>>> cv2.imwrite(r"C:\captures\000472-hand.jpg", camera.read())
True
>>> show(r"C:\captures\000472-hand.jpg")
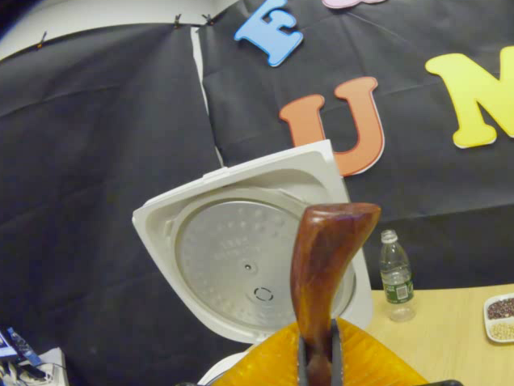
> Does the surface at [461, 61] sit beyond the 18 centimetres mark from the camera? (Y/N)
Y
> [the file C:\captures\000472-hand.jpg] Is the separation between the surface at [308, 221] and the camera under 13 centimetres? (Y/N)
Y
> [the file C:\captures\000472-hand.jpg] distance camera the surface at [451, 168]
51.2 centimetres
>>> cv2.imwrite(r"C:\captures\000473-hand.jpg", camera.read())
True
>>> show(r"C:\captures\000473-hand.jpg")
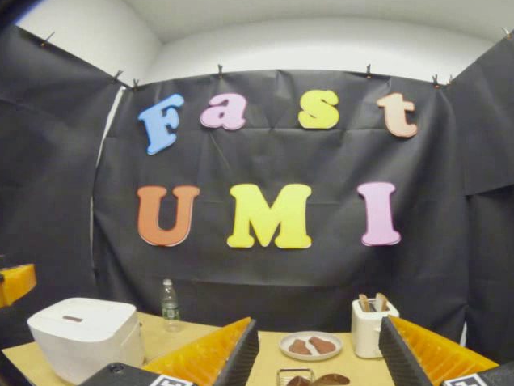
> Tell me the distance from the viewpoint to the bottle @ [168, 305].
82.9 centimetres
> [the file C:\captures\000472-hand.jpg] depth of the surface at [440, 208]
53.6 centimetres
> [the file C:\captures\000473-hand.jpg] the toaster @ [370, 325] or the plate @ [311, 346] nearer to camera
The toaster
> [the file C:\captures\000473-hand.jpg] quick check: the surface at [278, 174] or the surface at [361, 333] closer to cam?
The surface at [361, 333]
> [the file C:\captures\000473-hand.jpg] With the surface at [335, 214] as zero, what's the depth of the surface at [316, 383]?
-73.1 centimetres
